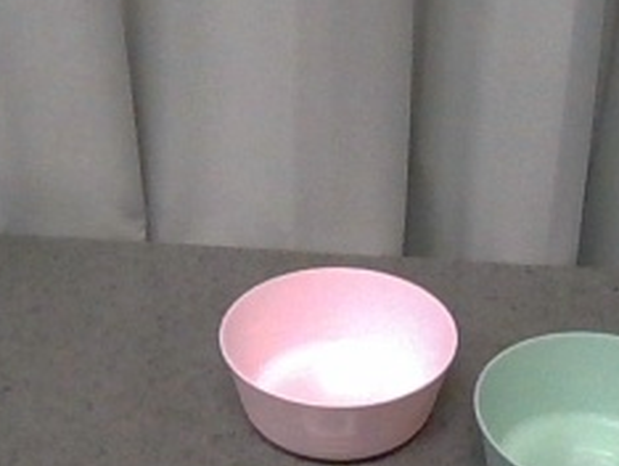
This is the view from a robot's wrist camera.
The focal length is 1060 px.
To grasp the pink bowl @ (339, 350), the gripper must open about 0.113 m.
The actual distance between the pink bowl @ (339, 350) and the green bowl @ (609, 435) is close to 0.151 m.
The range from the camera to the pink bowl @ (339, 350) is 0.587 m.
